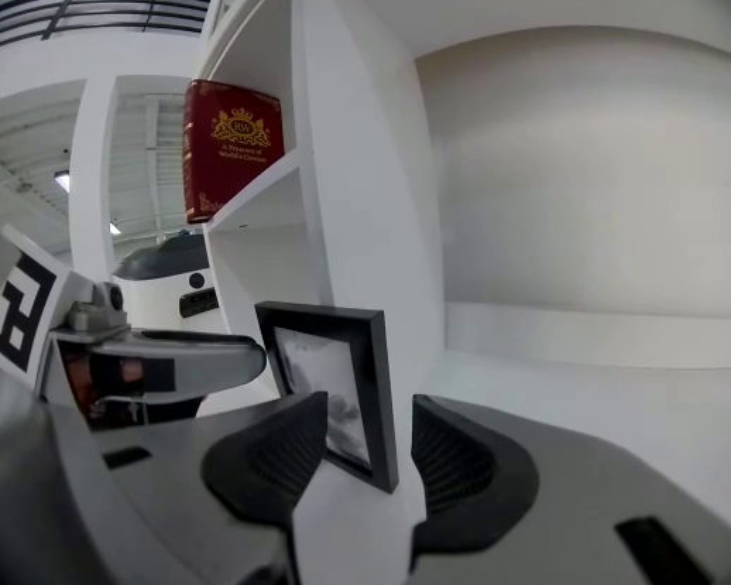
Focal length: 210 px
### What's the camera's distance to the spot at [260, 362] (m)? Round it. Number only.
0.13

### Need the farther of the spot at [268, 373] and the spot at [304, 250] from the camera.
spot at [304, 250]

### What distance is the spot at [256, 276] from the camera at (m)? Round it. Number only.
0.35

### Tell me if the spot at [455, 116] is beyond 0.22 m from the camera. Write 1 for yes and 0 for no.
1

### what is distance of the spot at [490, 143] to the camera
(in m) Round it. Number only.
0.27

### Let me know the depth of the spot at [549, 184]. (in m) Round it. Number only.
0.23

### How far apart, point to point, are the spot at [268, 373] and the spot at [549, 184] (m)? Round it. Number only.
0.52

